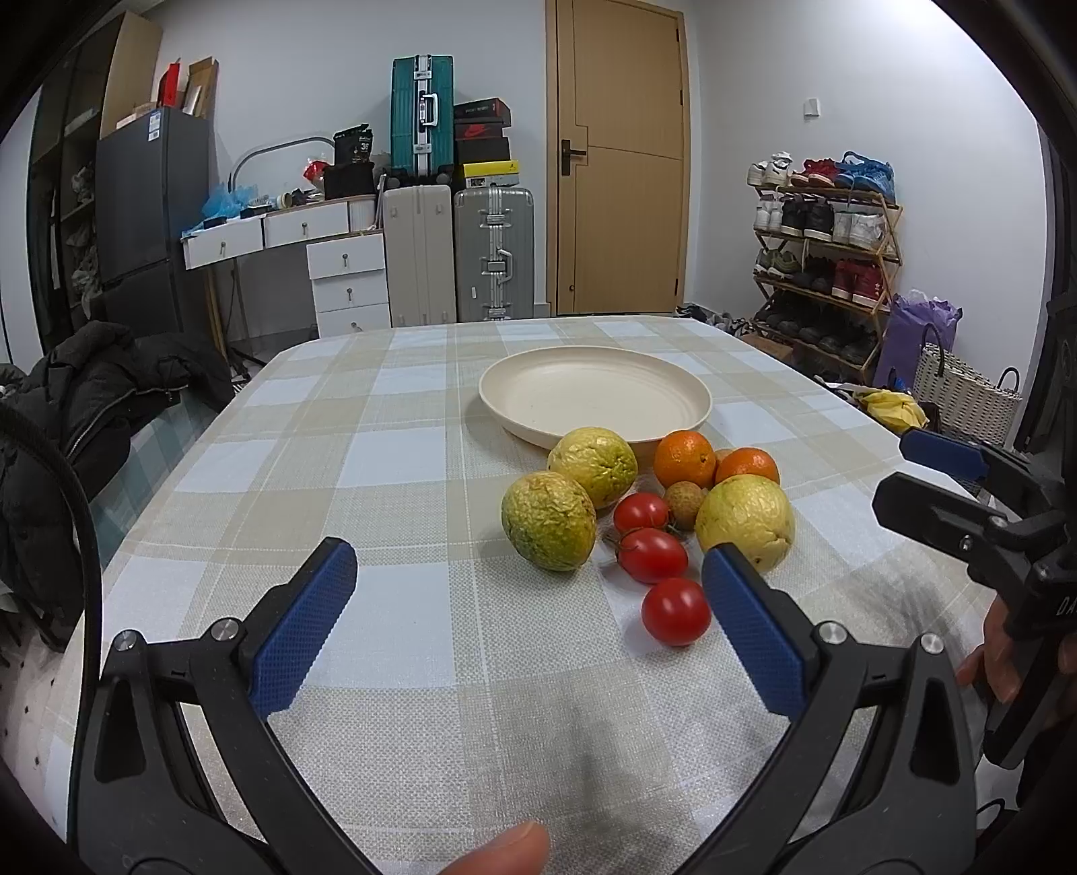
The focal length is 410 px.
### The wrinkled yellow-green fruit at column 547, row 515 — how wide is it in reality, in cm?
Best guess: 5.3 cm.

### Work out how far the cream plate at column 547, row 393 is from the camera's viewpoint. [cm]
Roughly 45.2 cm.

